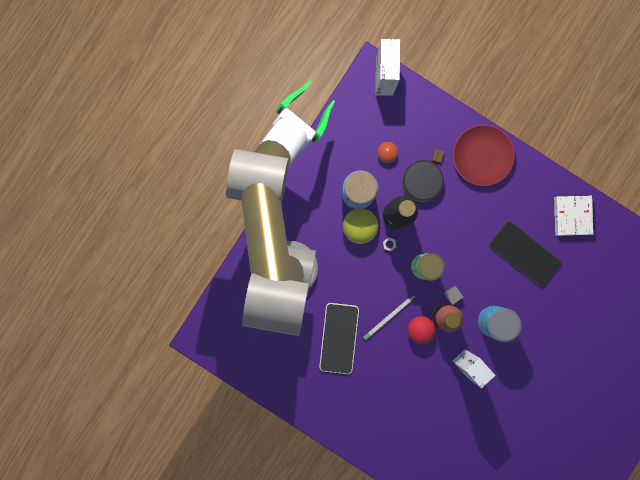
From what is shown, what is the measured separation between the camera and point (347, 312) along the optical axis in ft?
6.214

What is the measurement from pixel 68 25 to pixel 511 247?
1.497 m

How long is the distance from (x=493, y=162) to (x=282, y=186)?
56.9 cm

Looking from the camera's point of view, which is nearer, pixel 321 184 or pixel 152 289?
pixel 321 184

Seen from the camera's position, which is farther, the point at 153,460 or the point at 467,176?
the point at 153,460

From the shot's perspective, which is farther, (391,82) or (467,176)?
(467,176)

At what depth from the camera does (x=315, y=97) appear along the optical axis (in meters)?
2.635

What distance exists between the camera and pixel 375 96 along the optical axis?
6.278ft

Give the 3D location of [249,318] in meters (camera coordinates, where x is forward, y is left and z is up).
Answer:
(1.435, 0.111, -0.124)

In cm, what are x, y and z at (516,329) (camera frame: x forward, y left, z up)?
(177.9, -38.5, -17.5)

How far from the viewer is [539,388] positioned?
1.898 meters

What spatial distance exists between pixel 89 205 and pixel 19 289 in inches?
12.40

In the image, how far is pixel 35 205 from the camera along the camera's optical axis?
262.8 cm

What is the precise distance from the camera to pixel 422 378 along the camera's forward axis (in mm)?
1899

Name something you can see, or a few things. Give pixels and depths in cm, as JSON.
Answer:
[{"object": "bowl", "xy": [483, 155], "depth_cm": 190.6}, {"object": "box", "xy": [573, 215], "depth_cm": 188.2}]

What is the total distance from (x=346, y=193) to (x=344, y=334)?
12.28 inches

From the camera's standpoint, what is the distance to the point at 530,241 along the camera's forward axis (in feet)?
6.225

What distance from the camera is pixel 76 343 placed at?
8.589 feet
